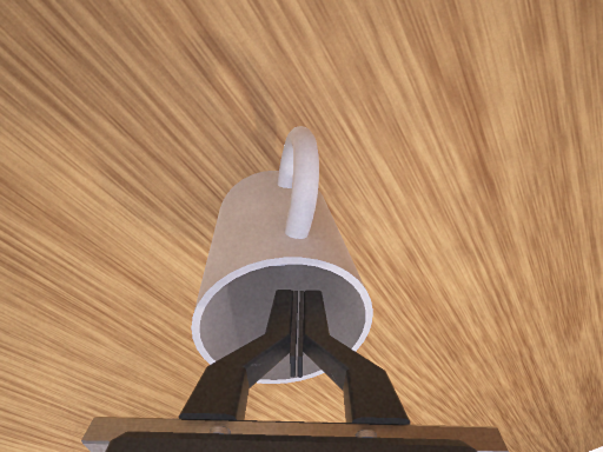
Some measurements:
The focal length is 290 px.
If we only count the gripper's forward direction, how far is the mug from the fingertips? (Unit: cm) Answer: around 0.8 cm
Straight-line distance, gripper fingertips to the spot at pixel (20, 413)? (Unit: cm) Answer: around 33.0 cm
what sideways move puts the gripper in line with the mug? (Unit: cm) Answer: 1.0 cm to the left
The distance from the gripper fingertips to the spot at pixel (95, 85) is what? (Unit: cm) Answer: around 14.7 cm
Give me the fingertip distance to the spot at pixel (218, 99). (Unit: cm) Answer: around 11.5 cm
